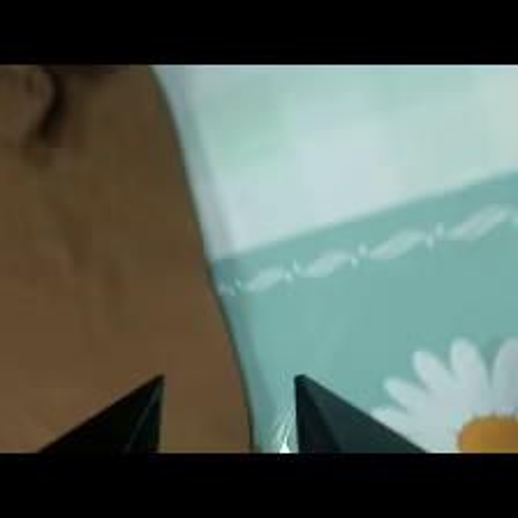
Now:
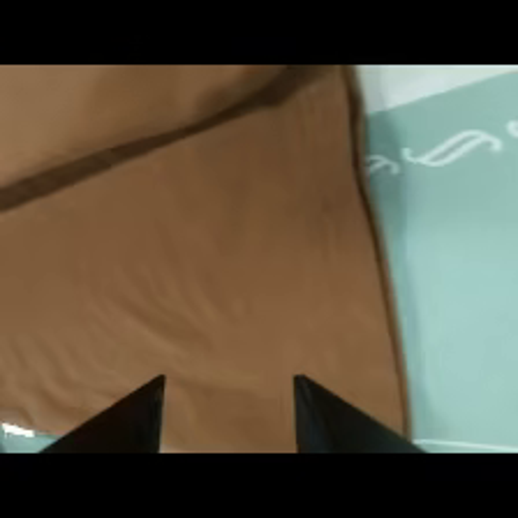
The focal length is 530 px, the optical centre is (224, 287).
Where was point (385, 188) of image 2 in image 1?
[235, 308]
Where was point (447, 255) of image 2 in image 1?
[282, 346]
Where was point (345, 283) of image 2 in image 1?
[224, 370]
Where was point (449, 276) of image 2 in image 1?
[286, 358]
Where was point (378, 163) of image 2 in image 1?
[227, 292]
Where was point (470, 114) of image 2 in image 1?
[273, 263]
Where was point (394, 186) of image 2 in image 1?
[240, 306]
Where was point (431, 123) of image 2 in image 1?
[253, 269]
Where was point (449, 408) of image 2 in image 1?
hidden
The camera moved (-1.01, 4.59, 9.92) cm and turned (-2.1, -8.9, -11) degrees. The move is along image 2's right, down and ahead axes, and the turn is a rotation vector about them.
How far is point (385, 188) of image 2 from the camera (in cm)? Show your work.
Same point in image 1: (235, 308)
Lens distortion: small
Corrected for the turn = (235, 308) rotated by (2.1, 8.9, 11) degrees = (315, 299)
Parallax in y = 299 - 188 = 111 px
Pixels from centre = 299 - 287 = 12 px
Depth = (focal length * move down - pixels from centre * move ahead) / parallax = (530 * 4.59 - 12 * 9.92) / 111 = (2432.7 - 119.04) / 111 = 2313.66 / 111 = 20.8 cm
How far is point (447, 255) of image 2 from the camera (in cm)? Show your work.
Same point in image 1: (282, 346)
Lens distortion: small
Corrected for the turn = (282, 346) rotated by (2.1, 8.9, 11) degrees = (356, 346)
Parallax in x = 356 - 447 = -91 px
Pixels from centre = 356 - 224 = 132 px
Depth = (focal length * move right - pixels from centre * move ahead) / parallax = (530 * (-1.01) - 132 * 9.92) / (-91) = (-535.3 - 1309.44) / (-91) = -1844.74 / (-91) = 20.3 cm
